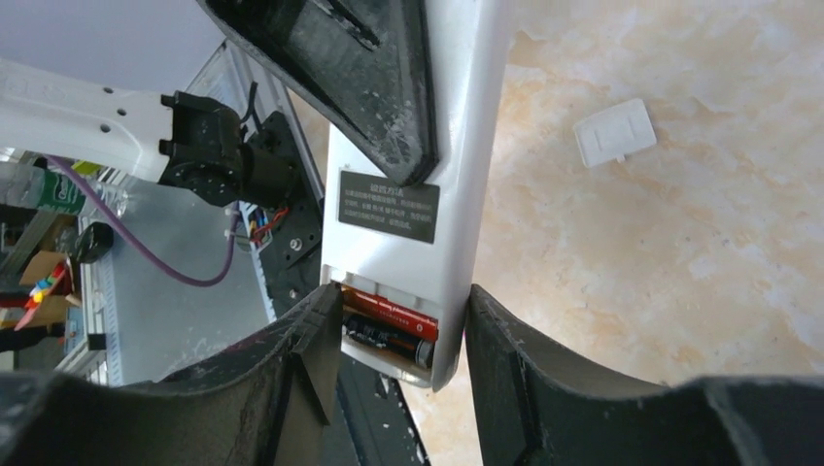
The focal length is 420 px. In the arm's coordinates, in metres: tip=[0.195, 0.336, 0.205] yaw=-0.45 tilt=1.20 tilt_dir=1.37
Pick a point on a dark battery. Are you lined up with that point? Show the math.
Dark battery: at (370, 332)
Where the gripper would land if it went straight down: (401, 293)
Gap right in the picture ~ -0.005 m
Gap up in the picture ~ -0.013 m
Picture right, in the arm's axes = (cos(yaw), sin(yaw)) = (cos(-0.45), sin(-0.45)) = (0.900, -0.435)
Picture up, in the arm's axes = (-sin(yaw), cos(yaw)) = (0.435, 0.900)
Move = gap right * picture right + gap up * picture up = -0.005 * (0.900, -0.435) + (-0.013) * (0.435, 0.900) = (-0.010, -0.010) m
Target = tip + move = (0.195, 0.336) + (-0.010, -0.010) = (0.185, 0.326) m
Length of the move = sqrt((-0.010)**2 + (-0.010)**2) = 0.014 m
Lined up (within 0.02 m)? 0.014 < 0.02, so yes
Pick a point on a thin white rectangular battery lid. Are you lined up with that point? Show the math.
Thin white rectangular battery lid: at (613, 133)
Where the gripper would land if it went straight down: (401, 293)
Gap right in the picture ~ 0.060 m
Gap up in the picture ~ 0.130 m
Picture right, in the arm's axes = (cos(yaw), sin(yaw)) = (cos(-0.45), sin(-0.45)) = (0.900, -0.435)
Picture up, in the arm's axes = (-sin(yaw), cos(yaw)) = (0.435, 0.900)
Move = gap right * picture right + gap up * picture up = 0.060 * (0.900, -0.435) + 0.130 * (0.435, 0.900) = (0.111, 0.091) m
Target = tip + move = (0.195, 0.336) + (0.111, 0.091) = (0.306, 0.427) m
Length of the move = sqrt(0.111**2 + 0.091**2) = 0.144 m
Lined up (within 0.02 m)? 0.144 >= 0.02, so no
